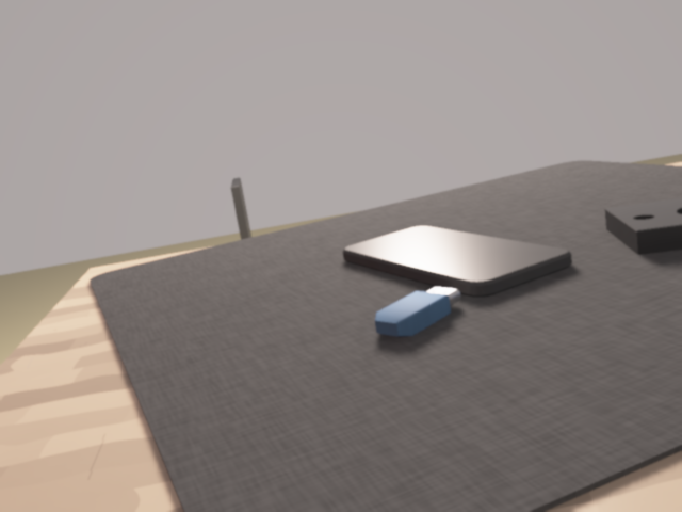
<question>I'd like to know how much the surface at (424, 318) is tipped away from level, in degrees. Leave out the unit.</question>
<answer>90</answer>
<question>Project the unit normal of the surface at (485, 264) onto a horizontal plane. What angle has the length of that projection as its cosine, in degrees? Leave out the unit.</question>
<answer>90</answer>
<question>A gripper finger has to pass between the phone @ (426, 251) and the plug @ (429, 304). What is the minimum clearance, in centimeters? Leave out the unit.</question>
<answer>1.0</answer>
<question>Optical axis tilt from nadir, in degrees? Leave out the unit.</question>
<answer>76</answer>
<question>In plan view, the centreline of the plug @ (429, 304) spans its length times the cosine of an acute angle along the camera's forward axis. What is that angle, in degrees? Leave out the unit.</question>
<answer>44</answer>
